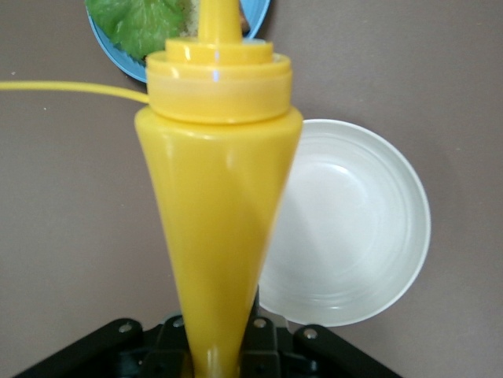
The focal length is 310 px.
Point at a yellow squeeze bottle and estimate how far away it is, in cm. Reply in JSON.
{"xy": [218, 126], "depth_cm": 8.4}
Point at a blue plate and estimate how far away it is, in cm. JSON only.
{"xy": [118, 54], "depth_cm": 32.0}
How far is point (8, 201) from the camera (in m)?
0.40
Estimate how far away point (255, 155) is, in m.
0.09
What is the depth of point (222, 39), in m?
0.09
